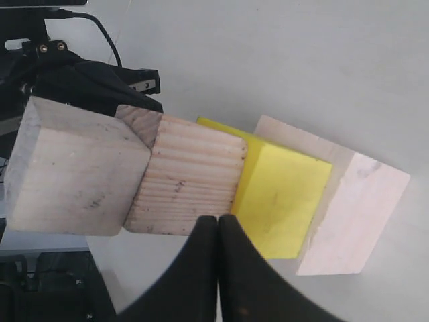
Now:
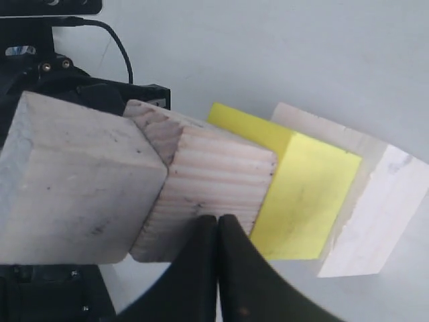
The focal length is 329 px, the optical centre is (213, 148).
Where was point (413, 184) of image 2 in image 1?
[386, 189]
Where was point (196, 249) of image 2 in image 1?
on the gripper
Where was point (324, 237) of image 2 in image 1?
[300, 238]
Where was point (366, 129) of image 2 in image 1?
[347, 138]
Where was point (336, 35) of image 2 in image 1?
[319, 51]
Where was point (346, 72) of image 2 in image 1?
[328, 86]
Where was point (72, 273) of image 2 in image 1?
[77, 282]
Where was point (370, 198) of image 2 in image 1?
[342, 202]
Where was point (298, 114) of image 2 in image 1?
[279, 126]
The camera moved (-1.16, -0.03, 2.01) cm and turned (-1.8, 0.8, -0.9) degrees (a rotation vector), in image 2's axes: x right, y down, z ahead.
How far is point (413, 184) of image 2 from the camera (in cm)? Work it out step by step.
In image 1: (386, 189)
Lens distortion: small
With the camera's turn undone = (386, 189) rotated by (1.8, -0.8, 0.9) degrees = (379, 181)
Shift in x = 379 − 413 = -34 px
Pixels from centre = 379 − 213 = 166 px
Depth = (focal length × move right − pixels from centre × move ahead) ÷ shift = (329 × (-1.16) − 166 × 2.01) ÷ (-34) = (-381.64 − 333.66) ÷ (-34) = -715.3 ÷ (-34) = 21.0 cm
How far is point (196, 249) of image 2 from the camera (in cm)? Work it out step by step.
In image 1: it moves with the camera, so can't triangulate
Depth by eye ≈ 9.1 cm
